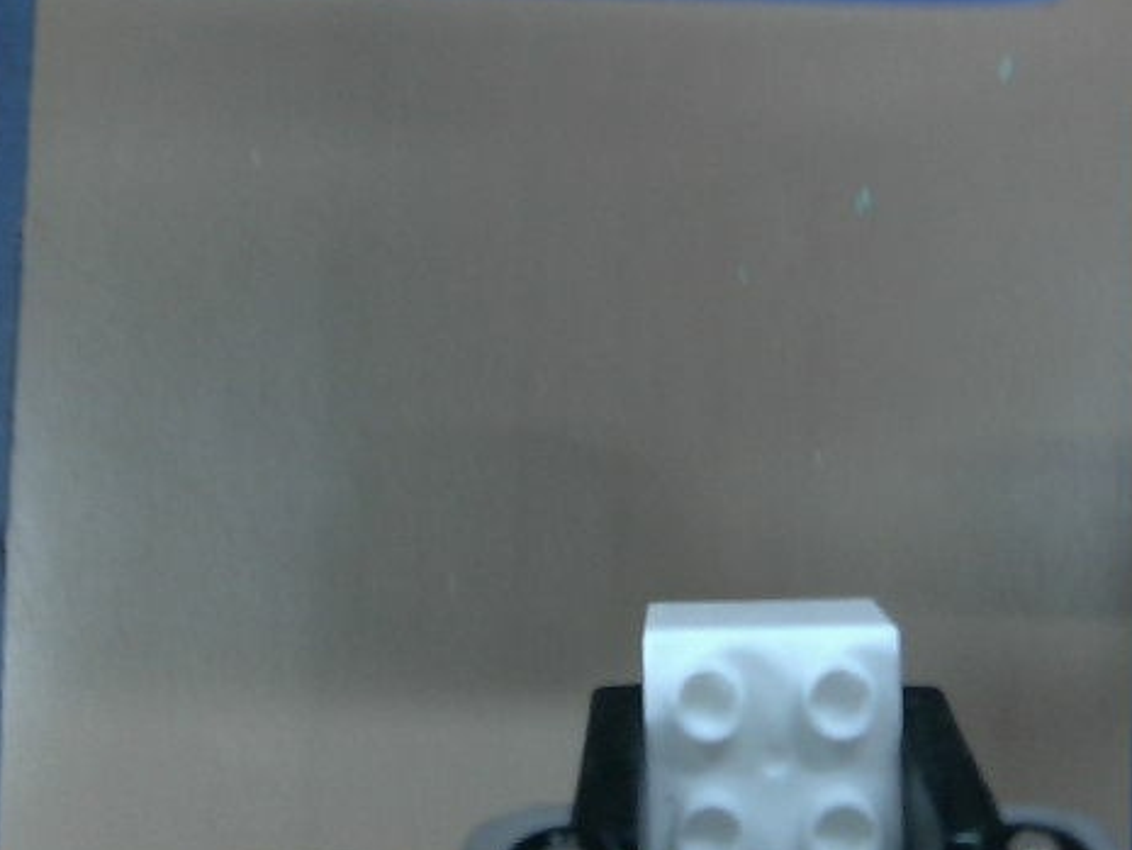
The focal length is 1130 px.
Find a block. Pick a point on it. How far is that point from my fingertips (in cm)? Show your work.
Where the fingertips would meet: at (777, 747), depth ≈ 16.0 cm
Block: at (772, 697), depth ≈ 13.6 cm
Forward = object depth - fingertip depth = 13.6 - 16.0 = -2.4 cm
Right of the fingertips ≈ -0.2 cm
Down from the fingertips ≈ -1.5 cm
Distance = √(forward² + right² + down²) = √((-2.4)² + (-0.2)² + (-1.5)²) = 2.8 cm
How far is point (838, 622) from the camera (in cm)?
13.9
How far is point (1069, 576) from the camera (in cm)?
23.4
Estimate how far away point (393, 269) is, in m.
0.236
